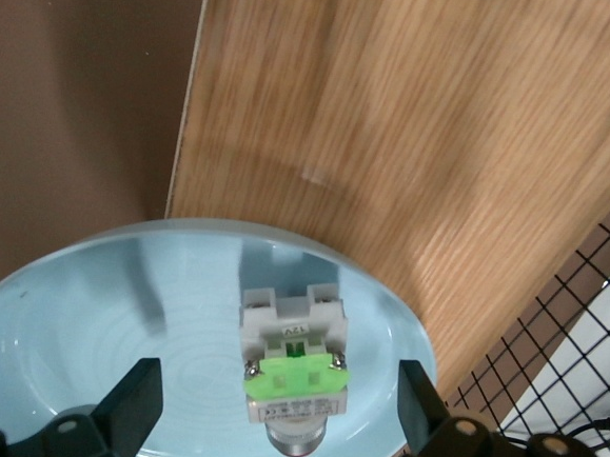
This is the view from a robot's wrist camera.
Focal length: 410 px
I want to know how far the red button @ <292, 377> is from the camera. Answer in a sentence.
Measured from the camera, the red button @ <292, 377> is 139 millimetres away.
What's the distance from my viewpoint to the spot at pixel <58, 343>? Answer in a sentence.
The distance between the camera and the spot at pixel <58, 343> comes out to 163 millimetres.
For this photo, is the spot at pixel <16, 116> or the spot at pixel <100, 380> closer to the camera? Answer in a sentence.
Comparing the spot at pixel <16, 116> and the spot at pixel <100, 380>, the smaller distance from the camera belongs to the spot at pixel <100, 380>.
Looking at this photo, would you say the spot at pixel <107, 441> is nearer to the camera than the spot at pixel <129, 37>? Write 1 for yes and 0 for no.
1
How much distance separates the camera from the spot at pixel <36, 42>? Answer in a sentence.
The estimated depth of the spot at pixel <36, 42> from the camera is 244 millimetres.
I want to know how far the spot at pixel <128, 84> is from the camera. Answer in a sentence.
The camera depth at the spot at pixel <128, 84> is 262 millimetres.
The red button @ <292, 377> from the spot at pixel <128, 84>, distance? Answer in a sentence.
The Euclidean distance from the red button @ <292, 377> to the spot at pixel <128, 84> measures 218 millimetres.
